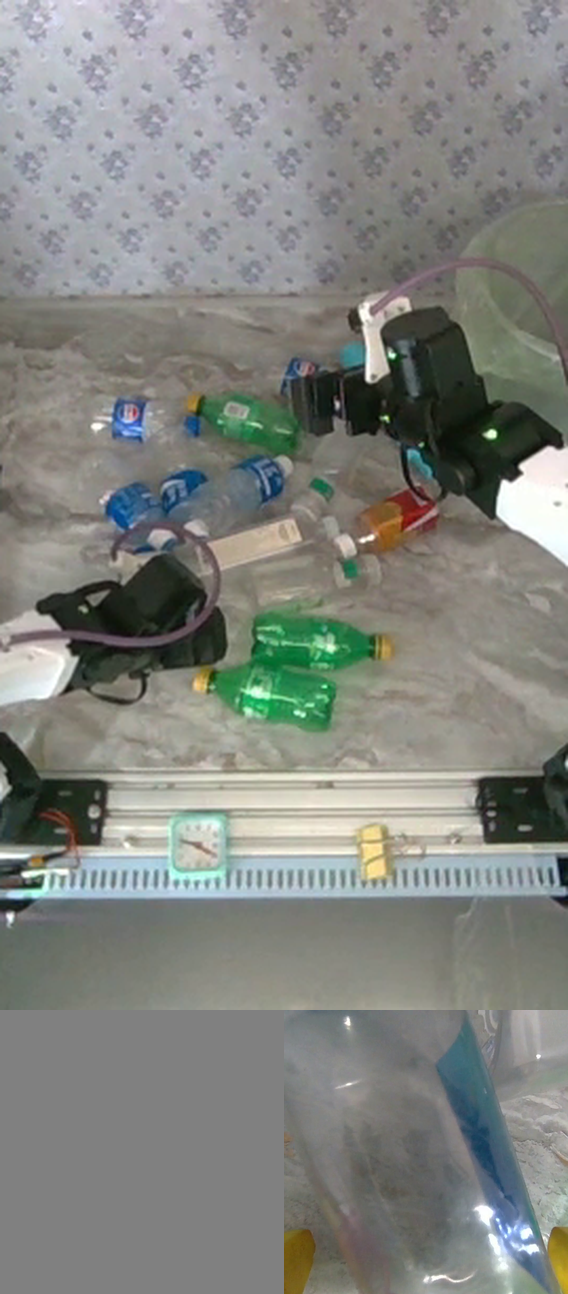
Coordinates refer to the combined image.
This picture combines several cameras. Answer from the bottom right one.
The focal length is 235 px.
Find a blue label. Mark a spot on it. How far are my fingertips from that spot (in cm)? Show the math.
Where the fingertips would meet: at (429, 1241), depth ≈ 9.3 cm
Blue label: at (486, 1141), depth ≈ 10.6 cm
Forward = object depth - fingertip depth = 10.6 - 9.3 = 1.3 cm
Right of the fingertips ≈ 2.6 cm
Down from the fingertips ≈ -4.0 cm
Straight-line distance = sqrt(forward^2 + right^2 + down^2) = sqrt(1.3^2 + 2.6^2 + (-4.0)^2) = 4.9 cm
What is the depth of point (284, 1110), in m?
0.095
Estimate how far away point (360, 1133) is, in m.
0.100
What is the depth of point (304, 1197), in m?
0.097
